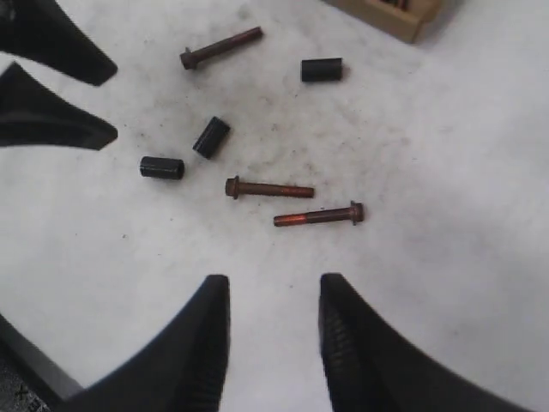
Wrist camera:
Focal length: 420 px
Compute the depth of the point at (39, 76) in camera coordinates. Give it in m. approx. 0.401 m
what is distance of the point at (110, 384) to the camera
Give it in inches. approx. 2.6 in
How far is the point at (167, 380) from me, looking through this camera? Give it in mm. approx. 67 mm
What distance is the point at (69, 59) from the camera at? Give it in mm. approx. 254 mm
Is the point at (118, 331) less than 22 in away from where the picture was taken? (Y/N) Y
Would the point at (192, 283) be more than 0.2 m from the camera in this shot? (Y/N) Y
